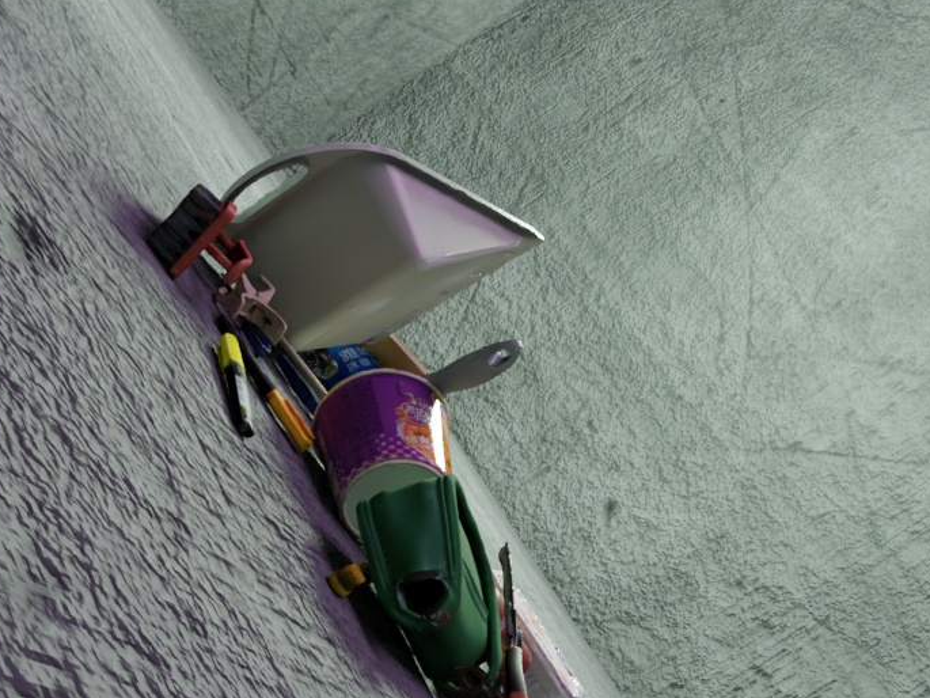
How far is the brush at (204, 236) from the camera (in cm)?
94.6
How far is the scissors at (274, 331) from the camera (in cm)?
108.2
